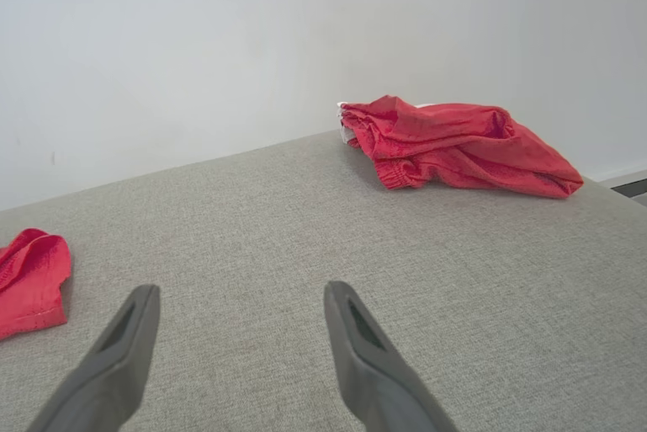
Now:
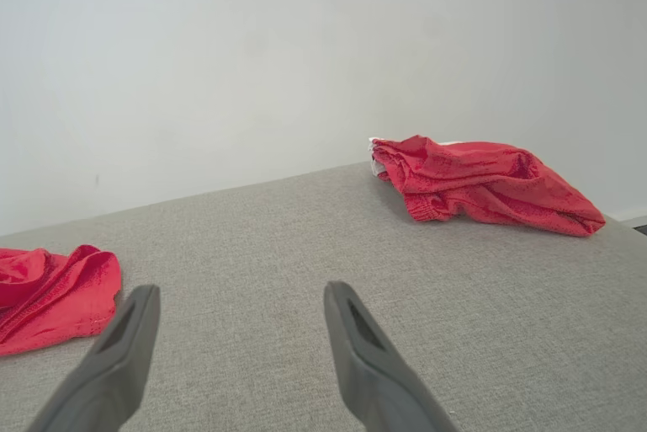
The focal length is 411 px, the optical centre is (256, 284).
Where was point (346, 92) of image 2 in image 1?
[312, 56]
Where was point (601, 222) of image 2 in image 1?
[578, 182]
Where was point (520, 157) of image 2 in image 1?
[495, 115]
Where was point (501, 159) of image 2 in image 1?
[475, 118]
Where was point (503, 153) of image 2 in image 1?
[477, 112]
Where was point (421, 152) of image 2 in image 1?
[391, 113]
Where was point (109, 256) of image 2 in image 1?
[57, 240]
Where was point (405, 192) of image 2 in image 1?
[376, 158]
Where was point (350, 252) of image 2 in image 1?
[318, 224]
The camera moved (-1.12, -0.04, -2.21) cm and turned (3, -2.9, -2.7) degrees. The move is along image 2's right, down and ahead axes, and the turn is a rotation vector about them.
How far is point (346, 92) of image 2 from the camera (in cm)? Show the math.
Match in image 1: (312, 56)
Lens distortion: small
With the camera's turn undone = (312, 56) rotated by (-3, 2.9, 2.7) degrees = (342, 85)
Parallax in y = 85 - 92 = -7 px, too small to triangulate
Estimated depth ≈ 60.3 cm
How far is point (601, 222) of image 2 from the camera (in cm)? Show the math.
Match in image 1: (578, 182)
Lens distortion: too large to triangulate
Estimated depth ≈ 30.3 cm
